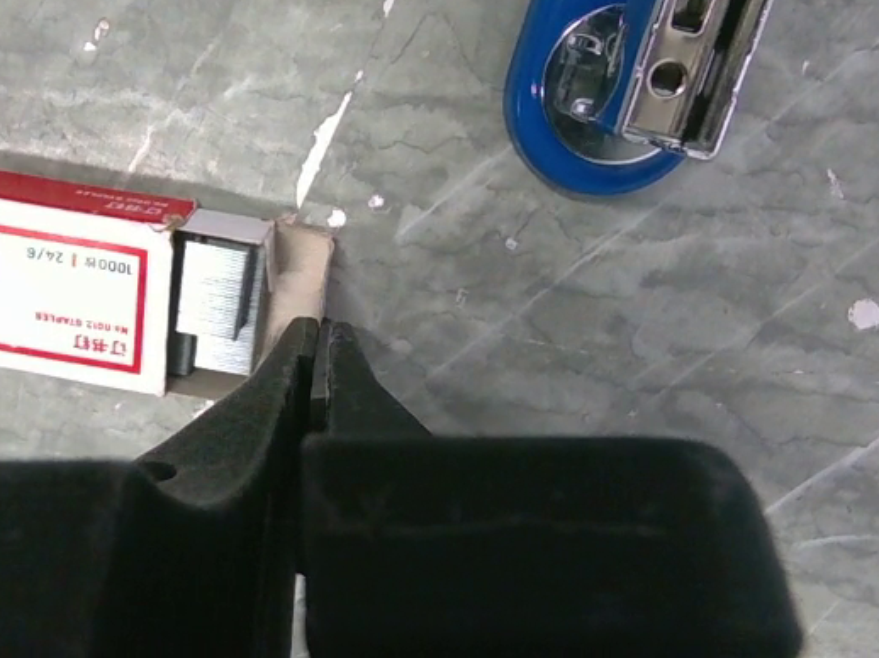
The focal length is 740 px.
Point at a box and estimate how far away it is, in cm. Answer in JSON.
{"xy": [75, 282], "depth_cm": 14.2}
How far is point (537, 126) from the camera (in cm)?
13.6
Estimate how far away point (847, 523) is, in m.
0.168
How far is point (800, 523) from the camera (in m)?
0.169
